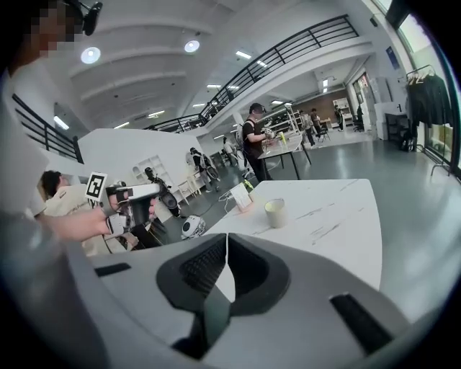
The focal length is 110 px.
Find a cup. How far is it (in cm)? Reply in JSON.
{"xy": [275, 213], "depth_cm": 38.2}
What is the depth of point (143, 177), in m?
2.804
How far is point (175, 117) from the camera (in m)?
7.551
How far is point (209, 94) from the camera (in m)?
6.774
